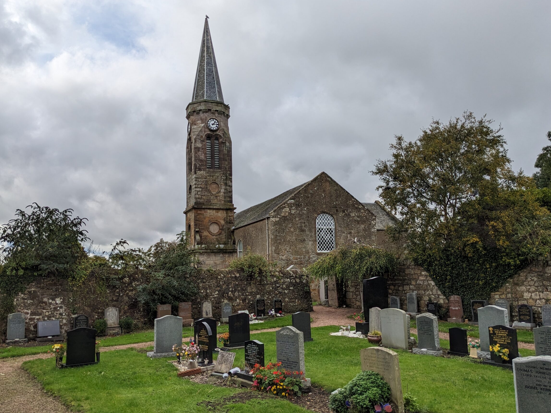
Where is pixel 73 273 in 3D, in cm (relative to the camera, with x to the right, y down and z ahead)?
(-853, 283, 1701)

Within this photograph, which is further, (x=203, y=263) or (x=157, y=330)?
(x=203, y=263)

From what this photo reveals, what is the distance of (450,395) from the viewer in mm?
7659

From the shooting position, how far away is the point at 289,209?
2943 centimetres

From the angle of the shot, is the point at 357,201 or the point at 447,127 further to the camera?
the point at 357,201

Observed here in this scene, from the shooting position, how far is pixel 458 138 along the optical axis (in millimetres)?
18878

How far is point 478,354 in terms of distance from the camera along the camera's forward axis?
1108 centimetres

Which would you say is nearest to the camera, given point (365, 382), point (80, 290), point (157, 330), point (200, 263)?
point (365, 382)

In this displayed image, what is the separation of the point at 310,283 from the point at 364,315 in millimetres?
9277

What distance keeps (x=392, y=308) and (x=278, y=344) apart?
207 inches

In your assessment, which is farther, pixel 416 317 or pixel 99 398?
pixel 416 317

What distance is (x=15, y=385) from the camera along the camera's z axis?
9.30m

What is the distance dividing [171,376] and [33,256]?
9968 mm

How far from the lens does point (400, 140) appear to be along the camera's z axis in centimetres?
1990

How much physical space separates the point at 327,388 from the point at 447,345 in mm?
6747

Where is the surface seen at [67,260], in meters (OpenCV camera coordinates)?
(-8.69, 2.26, 16.82)

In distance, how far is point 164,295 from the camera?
18.8m

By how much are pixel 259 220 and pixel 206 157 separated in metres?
7.29

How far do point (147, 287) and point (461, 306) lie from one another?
14.0m

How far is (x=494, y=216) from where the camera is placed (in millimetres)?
17367

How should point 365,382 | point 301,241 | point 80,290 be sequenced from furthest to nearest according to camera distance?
1. point 301,241
2. point 80,290
3. point 365,382

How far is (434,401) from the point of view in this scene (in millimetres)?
7261

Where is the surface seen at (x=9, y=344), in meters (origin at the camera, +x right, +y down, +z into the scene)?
(-9.76, 5.09, 14.75)
